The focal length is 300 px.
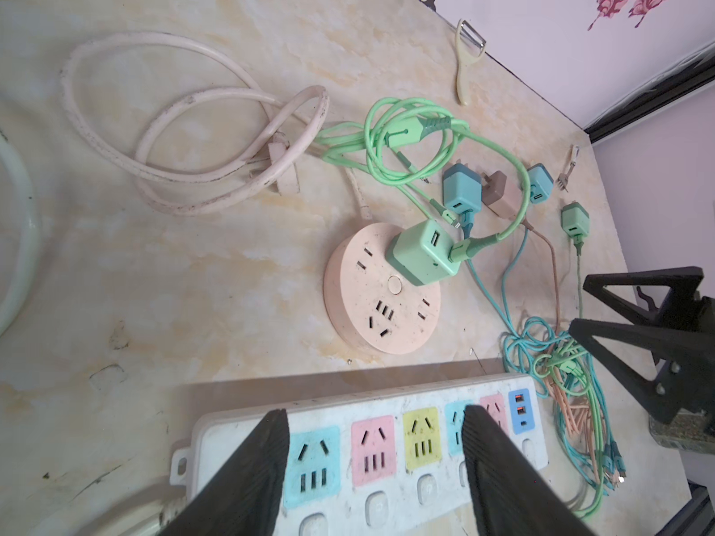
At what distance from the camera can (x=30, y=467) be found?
0.15 m

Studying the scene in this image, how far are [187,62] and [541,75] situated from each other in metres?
0.68

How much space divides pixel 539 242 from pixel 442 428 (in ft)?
1.09

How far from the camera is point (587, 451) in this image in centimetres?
37.5

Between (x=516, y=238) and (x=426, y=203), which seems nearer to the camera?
(x=426, y=203)

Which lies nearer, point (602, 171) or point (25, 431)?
point (25, 431)

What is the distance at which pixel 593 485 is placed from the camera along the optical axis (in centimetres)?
35.7

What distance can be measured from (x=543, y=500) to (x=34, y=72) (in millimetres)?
294

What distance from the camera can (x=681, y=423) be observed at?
453 mm

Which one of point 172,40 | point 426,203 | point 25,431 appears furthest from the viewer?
point 426,203

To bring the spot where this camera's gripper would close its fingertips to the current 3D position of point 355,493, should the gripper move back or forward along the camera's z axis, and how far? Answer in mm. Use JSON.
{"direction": "forward", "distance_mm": 92}

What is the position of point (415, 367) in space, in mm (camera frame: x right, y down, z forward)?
(53, 83, 269)

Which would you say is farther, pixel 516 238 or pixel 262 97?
pixel 516 238

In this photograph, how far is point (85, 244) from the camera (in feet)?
0.57

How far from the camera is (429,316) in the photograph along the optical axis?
0.829ft

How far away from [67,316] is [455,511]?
0.30 metres

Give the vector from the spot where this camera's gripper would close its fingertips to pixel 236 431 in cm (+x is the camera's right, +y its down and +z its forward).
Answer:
(-6.8, 3.3, 6.8)

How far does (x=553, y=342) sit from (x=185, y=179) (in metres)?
0.42

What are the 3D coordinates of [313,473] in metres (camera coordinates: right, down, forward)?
(-0.025, 0.110, 0.179)

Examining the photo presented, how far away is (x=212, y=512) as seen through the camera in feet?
0.20

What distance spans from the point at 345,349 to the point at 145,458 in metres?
0.13

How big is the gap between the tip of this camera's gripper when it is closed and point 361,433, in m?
0.12

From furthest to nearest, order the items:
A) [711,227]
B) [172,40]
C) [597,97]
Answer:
[597,97] > [711,227] > [172,40]

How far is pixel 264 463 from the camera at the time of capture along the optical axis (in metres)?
0.08

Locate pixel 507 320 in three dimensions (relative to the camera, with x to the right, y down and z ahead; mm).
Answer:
(179, 57, 346)

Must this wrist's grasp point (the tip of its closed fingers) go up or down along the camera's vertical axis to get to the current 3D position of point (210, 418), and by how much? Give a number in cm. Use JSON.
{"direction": "down", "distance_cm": 2.8}

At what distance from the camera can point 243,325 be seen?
0.21 meters
